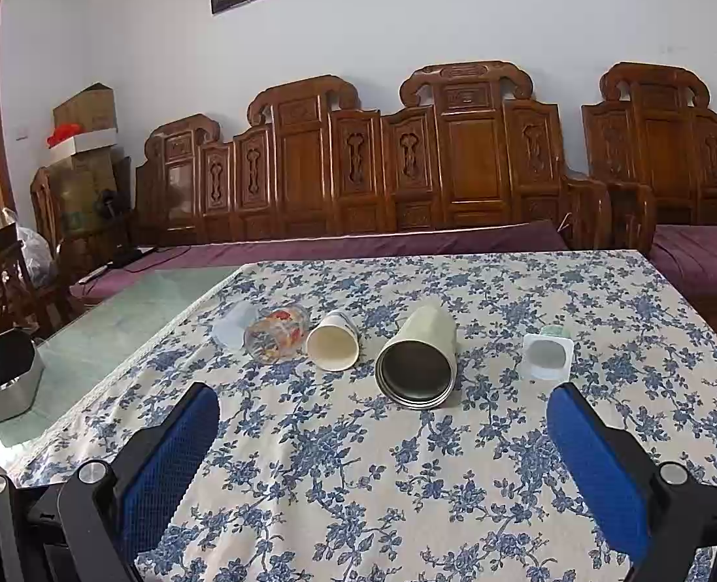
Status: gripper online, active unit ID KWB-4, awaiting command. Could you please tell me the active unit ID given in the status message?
It is KWB-4.
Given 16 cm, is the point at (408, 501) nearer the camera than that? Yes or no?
no
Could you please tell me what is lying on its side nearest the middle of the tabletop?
It is a pale cylindrical container with a metallic interior, its open end facing the camera.
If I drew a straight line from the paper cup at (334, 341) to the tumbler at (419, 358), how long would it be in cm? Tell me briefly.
About 13.6 cm apart.
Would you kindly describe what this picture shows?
Several cups and containers lie on a table with a blue floral cloth, between two gripper fingers with blue pads, with carved wooden seating against a white wall behind.
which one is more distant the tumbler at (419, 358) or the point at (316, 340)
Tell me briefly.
Probably the point at (316, 340).
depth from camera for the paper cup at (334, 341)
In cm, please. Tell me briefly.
Somewhere near 54.9 cm.
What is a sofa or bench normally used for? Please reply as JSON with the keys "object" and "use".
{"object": "sofa or bench", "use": "sitting on"}
